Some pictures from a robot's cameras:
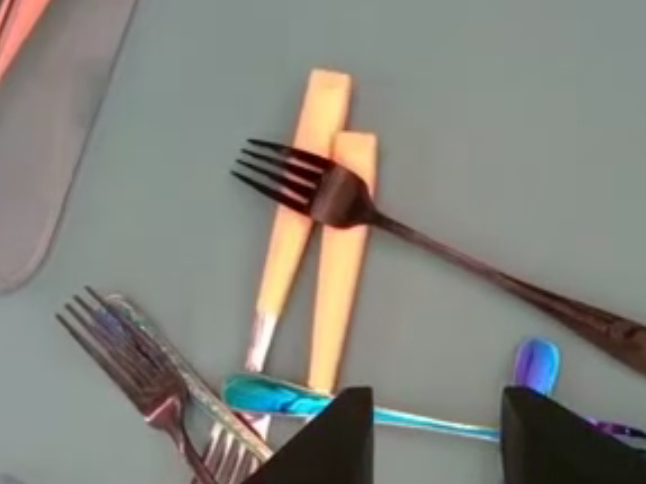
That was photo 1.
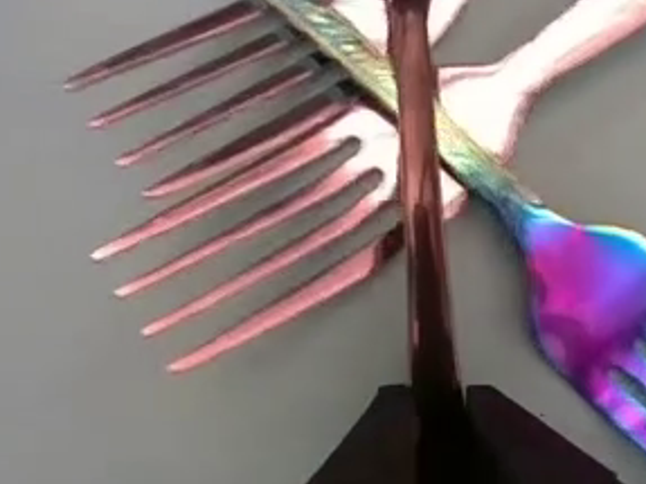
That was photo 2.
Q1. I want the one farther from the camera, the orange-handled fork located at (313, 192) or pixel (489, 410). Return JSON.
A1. {"value": "orange-handled fork located at (313, 192)"}

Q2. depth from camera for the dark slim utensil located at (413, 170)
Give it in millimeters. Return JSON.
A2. {"value_mm": 109}

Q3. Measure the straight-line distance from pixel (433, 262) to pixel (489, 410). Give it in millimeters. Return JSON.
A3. {"value_mm": 25}

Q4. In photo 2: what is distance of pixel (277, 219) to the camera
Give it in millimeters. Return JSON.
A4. {"value_mm": 115}

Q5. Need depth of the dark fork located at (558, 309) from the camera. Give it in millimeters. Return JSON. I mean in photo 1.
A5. {"value_mm": 285}

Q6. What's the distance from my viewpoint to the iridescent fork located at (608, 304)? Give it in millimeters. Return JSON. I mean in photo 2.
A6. {"value_mm": 105}

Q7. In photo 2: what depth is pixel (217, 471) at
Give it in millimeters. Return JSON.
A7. {"value_mm": 110}

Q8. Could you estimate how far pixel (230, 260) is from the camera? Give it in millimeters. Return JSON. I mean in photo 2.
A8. {"value_mm": 115}

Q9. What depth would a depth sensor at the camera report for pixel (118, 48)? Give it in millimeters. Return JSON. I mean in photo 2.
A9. {"value_mm": 122}

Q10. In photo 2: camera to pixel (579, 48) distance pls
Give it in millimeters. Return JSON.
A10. {"value_mm": 114}

